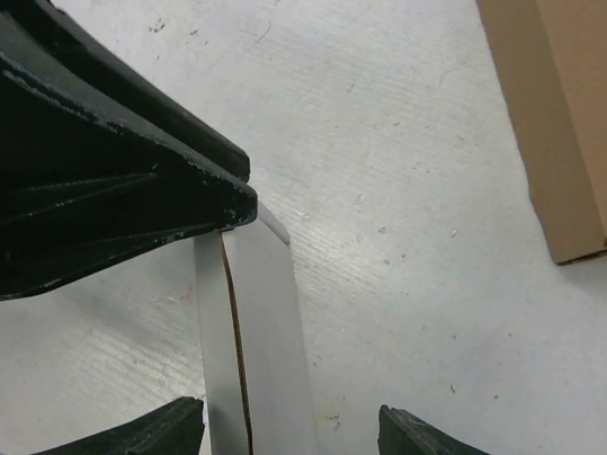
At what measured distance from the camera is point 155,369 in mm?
236

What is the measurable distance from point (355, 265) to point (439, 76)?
124mm

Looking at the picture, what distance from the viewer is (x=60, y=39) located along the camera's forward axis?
114 millimetres

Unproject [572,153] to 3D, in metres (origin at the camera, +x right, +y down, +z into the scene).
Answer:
(0.121, -0.033, 0.200)

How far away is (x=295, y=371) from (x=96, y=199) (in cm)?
12.2

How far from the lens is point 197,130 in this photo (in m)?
0.142

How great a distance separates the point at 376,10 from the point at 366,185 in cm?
11.4

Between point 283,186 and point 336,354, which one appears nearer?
point 336,354

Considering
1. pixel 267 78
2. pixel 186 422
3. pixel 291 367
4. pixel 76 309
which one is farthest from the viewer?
pixel 267 78

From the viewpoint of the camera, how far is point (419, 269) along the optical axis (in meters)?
0.240

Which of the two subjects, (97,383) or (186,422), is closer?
(186,422)

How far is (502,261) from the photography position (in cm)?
23.8

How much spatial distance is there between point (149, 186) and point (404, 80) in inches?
7.53

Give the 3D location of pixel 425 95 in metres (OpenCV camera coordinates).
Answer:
(0.071, -0.078, 0.261)

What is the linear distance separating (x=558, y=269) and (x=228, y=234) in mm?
183

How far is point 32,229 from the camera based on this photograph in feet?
0.383

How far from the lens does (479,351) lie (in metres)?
0.229

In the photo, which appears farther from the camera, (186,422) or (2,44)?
(186,422)

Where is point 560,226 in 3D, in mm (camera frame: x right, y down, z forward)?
(126, 0, 220)

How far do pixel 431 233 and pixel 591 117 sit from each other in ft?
0.297

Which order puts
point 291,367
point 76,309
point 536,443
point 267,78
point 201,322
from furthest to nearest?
point 267,78 > point 76,309 > point 536,443 > point 291,367 > point 201,322

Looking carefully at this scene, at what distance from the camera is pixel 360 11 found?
275 mm

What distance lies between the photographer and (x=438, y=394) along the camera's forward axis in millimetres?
226
